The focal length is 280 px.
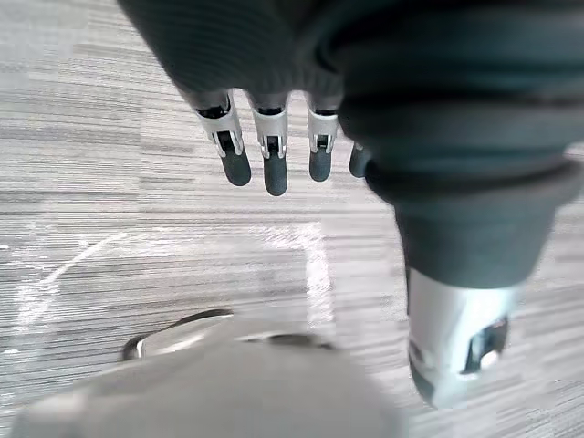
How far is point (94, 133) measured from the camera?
1.615 ft

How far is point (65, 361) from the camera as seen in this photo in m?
0.420

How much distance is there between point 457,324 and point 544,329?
983 millimetres

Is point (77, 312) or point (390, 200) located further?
point (77, 312)

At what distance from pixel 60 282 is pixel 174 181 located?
0.791 ft

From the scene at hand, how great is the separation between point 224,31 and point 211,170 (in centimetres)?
50.9

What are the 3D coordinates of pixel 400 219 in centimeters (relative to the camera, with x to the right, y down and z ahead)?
(2.4, -0.2, 6.6)

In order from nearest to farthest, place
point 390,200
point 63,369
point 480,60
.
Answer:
point 480,60 < point 390,200 < point 63,369

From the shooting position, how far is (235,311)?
49.8cm

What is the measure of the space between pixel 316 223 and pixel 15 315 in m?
0.518

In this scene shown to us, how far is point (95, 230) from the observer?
0.467m

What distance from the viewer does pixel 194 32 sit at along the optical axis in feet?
0.206

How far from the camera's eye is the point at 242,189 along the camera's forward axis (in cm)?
55.2

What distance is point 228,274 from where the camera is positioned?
1.675ft

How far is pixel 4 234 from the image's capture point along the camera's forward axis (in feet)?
1.410

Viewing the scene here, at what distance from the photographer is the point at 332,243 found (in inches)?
23.25

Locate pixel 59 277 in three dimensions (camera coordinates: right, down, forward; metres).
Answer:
(-0.384, 0.081, 0.441)

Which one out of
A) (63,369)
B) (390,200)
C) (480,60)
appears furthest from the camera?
(63,369)

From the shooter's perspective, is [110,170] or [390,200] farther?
[110,170]

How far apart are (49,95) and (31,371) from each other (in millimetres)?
454

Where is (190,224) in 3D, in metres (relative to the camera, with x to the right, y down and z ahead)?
(-0.203, -0.004, 0.510)

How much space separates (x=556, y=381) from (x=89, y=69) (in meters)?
1.323

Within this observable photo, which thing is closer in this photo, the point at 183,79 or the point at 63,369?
the point at 183,79
